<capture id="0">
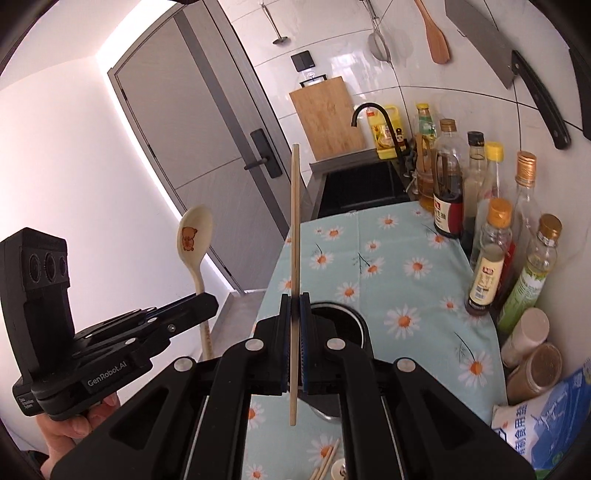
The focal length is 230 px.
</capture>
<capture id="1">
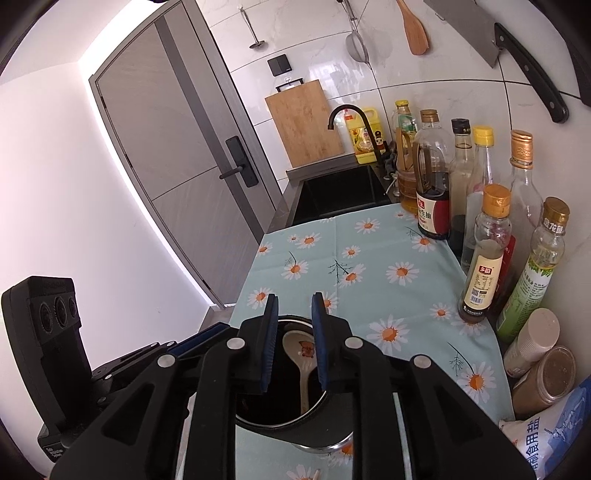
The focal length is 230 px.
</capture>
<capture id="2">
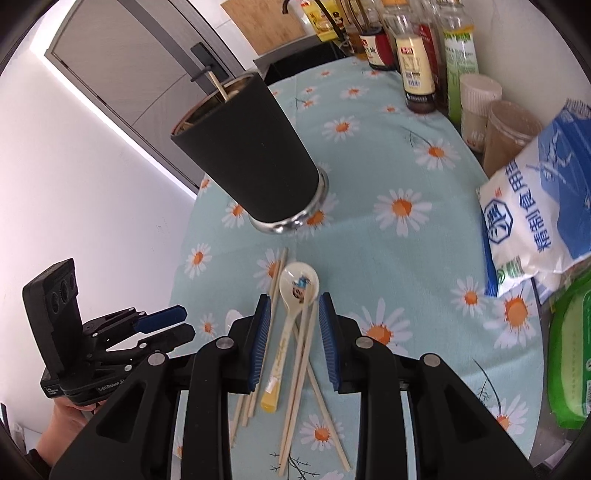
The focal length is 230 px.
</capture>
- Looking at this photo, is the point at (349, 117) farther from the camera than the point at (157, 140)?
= No
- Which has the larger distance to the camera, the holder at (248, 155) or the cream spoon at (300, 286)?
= cream spoon
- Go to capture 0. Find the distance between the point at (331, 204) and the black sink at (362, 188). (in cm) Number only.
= 27.7
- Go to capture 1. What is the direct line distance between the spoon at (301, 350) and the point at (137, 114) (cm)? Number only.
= 146.8
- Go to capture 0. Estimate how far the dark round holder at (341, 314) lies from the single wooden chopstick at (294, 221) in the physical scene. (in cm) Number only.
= 14.4
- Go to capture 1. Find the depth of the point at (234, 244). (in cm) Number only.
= 141.4
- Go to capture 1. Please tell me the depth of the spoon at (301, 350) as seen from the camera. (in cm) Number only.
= 19.4
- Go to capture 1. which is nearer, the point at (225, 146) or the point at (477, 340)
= point at (477, 340)
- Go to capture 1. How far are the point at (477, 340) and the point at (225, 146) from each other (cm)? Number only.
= 120.4
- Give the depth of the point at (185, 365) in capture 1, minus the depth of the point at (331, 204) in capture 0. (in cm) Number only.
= -77.3
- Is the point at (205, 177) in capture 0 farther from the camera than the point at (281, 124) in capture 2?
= Yes
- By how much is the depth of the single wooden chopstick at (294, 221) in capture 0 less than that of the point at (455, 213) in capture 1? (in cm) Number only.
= 19.3
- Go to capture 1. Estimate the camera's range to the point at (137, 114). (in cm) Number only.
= 93.2
